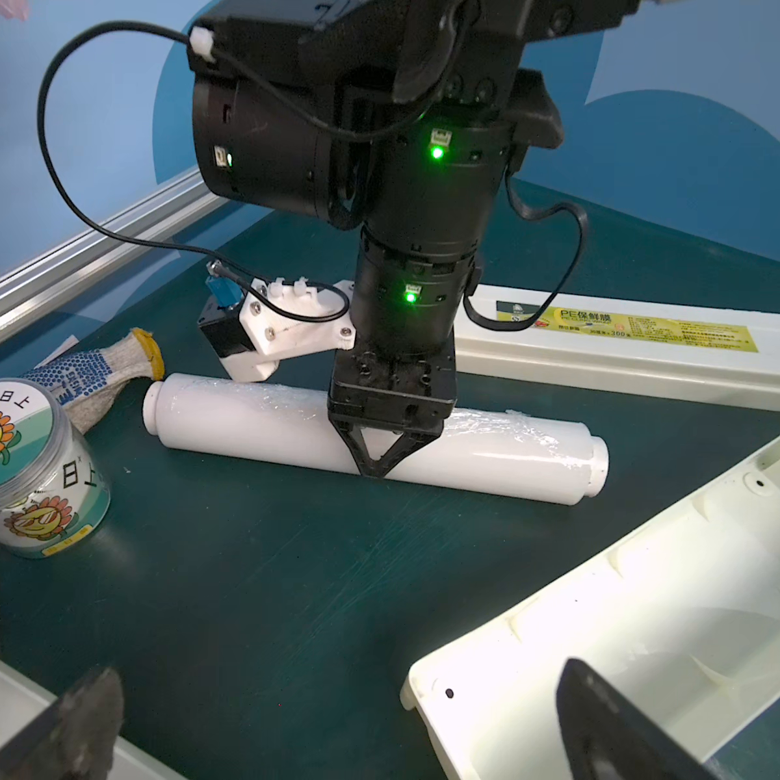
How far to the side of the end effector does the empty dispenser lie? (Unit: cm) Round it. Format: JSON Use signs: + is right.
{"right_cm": 21}

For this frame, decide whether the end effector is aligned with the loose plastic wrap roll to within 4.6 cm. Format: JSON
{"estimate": false}

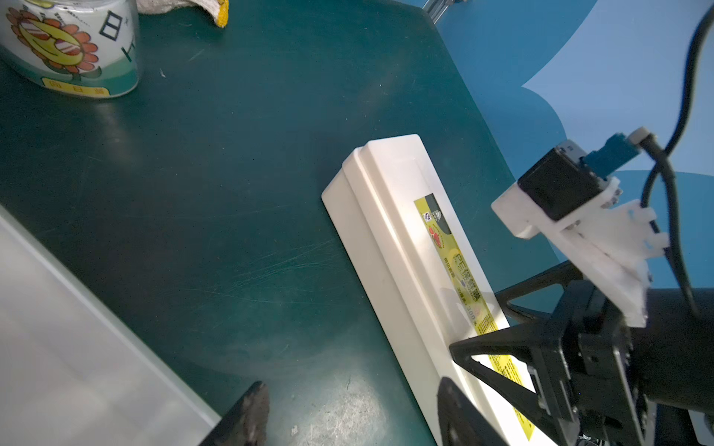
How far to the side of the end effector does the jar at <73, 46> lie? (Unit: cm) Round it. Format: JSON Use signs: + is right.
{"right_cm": -16}

